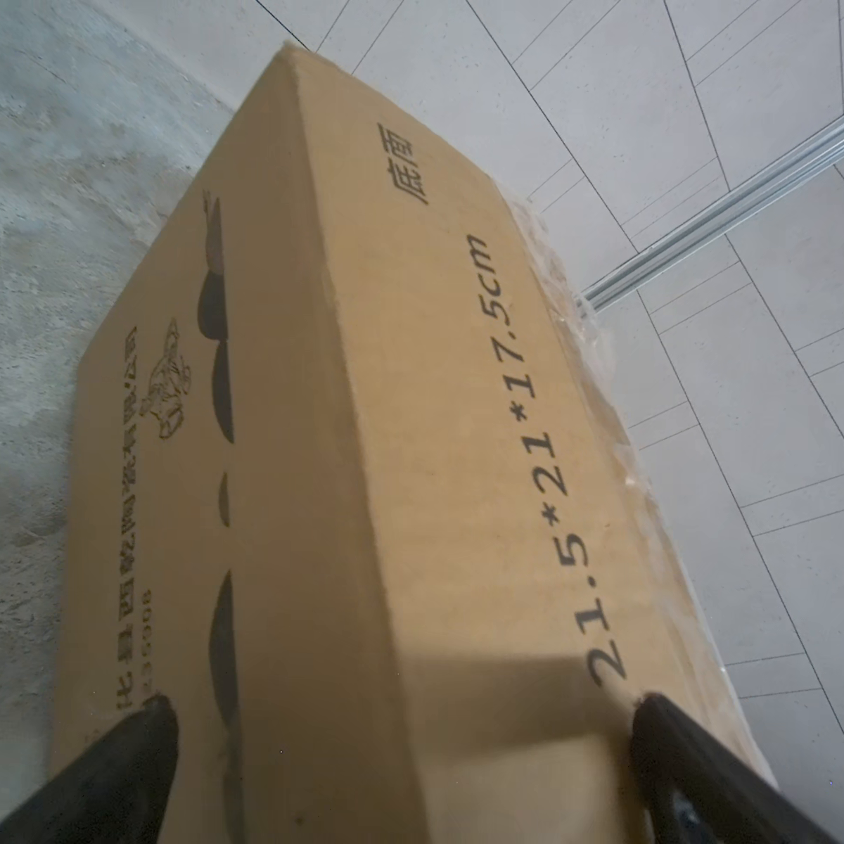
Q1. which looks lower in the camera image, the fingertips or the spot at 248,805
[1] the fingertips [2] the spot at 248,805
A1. 2

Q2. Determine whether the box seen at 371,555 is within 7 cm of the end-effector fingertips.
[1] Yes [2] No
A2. 1

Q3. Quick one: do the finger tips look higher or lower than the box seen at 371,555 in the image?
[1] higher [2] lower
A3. 2

